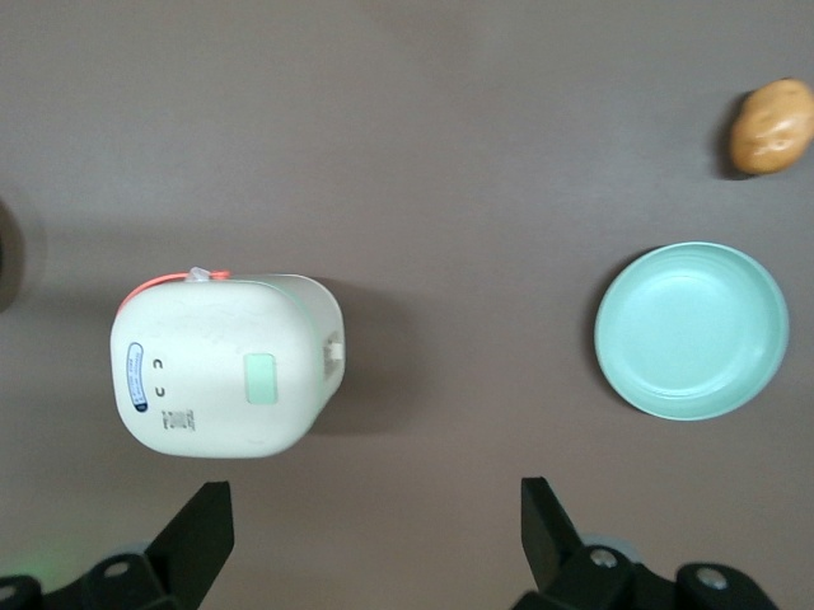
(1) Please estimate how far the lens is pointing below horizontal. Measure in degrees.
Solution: 81
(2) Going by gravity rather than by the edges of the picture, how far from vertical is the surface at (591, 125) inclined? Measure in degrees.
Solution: 90
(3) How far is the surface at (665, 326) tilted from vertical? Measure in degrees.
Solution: 89
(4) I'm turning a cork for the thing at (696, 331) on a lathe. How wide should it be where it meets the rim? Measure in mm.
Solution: 187
